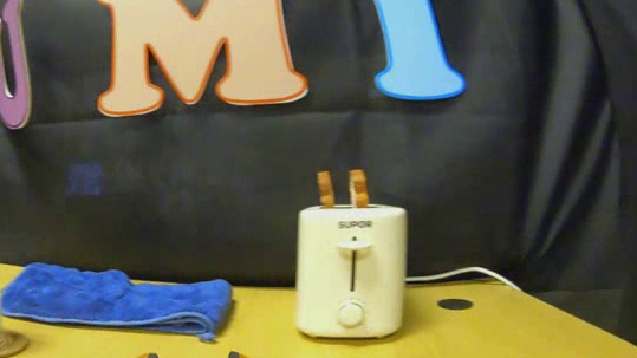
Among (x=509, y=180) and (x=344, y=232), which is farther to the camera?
(x=509, y=180)

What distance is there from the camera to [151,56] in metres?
0.630

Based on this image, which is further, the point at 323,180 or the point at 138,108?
the point at 138,108

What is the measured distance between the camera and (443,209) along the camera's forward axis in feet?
2.194

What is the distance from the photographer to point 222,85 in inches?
25.54

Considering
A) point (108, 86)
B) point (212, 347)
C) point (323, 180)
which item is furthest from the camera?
point (108, 86)

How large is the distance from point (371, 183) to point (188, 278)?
401 mm

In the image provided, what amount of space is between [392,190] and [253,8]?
0.452 meters

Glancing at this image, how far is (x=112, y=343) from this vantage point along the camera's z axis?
0.358 m

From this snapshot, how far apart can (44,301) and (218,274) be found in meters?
0.339

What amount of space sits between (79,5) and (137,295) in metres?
0.673

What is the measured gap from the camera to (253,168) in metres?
0.663

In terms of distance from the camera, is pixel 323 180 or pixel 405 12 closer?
pixel 323 180

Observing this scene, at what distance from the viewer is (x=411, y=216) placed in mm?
672

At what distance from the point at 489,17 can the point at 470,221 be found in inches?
17.81

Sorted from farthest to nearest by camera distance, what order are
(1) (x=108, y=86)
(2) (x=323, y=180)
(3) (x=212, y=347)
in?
(1) (x=108, y=86), (2) (x=323, y=180), (3) (x=212, y=347)

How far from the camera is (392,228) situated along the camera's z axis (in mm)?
433

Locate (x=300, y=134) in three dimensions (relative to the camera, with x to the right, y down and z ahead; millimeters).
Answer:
(-29, -89, 667)

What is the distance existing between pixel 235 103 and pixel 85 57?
0.327m

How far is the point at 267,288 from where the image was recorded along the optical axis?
2.252ft

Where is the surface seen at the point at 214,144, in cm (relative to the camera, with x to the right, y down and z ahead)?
(-18.3, -7.0, 65.5)

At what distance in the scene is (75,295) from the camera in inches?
17.24

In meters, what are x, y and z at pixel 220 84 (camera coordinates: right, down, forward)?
(-0.168, -0.195, 0.649)
